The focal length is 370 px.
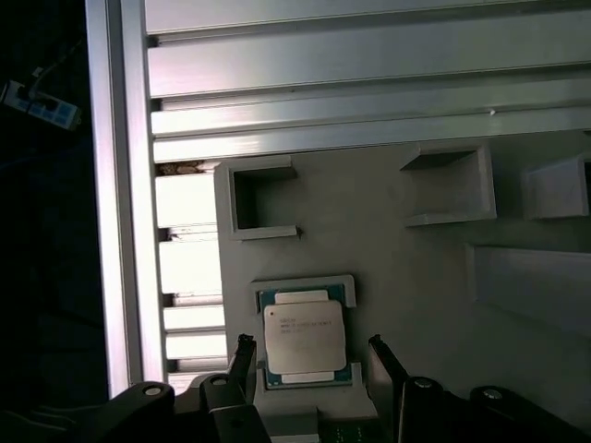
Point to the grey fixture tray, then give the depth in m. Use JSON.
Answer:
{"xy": [416, 278], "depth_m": 0.207}

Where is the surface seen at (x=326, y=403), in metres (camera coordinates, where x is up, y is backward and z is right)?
(-0.100, -0.208, 0.019)

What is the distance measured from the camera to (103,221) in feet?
0.726

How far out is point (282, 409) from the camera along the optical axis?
0.209 m

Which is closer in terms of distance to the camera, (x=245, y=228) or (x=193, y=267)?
(x=245, y=228)

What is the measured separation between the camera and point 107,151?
22.2cm

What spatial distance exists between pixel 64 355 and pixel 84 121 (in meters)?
0.702

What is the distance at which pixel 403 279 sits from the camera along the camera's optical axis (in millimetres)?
208

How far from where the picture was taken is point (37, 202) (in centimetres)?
107.4

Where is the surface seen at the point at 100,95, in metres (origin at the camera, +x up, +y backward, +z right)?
(0.082, -0.222, -0.119)

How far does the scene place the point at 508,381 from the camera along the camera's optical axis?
20.4 centimetres

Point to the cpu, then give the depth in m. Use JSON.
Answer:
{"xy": [305, 337], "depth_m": 0.194}

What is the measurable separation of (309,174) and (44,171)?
115.2 cm

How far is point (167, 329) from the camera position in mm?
221

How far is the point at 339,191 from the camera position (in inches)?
8.27

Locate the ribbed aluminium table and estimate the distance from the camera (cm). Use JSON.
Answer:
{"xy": [369, 55], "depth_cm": 21.6}

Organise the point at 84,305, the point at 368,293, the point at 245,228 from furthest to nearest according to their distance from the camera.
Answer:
the point at 84,305 → the point at 368,293 → the point at 245,228

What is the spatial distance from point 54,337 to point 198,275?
3.675 ft

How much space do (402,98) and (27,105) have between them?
125.1 cm

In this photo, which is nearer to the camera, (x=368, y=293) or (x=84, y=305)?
(x=368, y=293)
